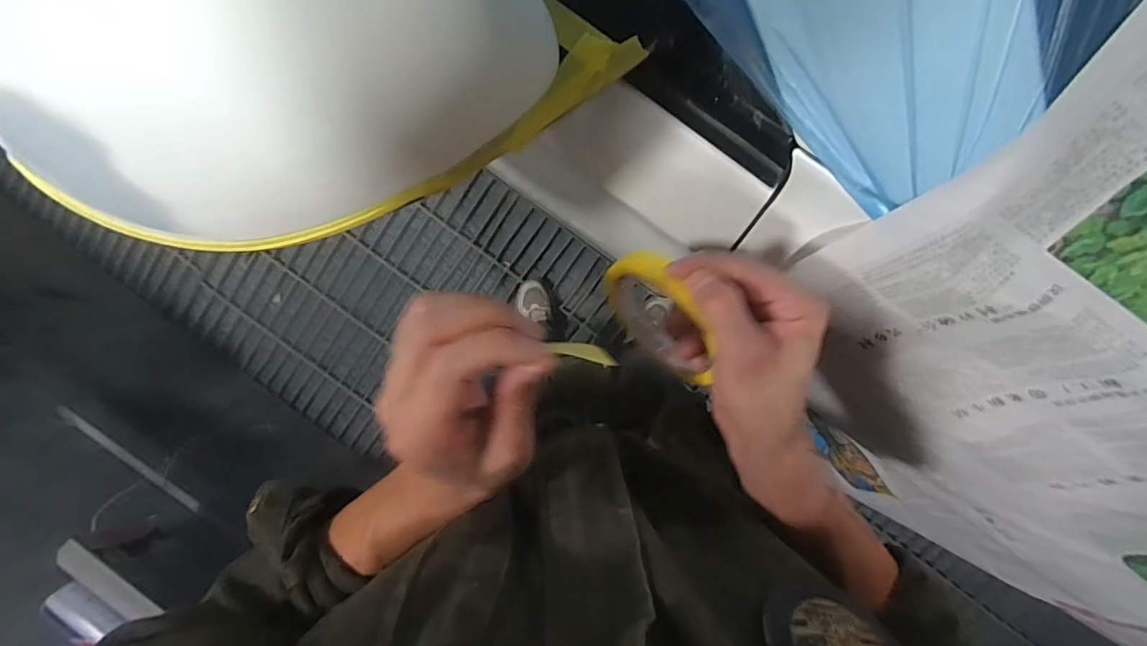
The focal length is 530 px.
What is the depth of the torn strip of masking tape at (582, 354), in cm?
23.8
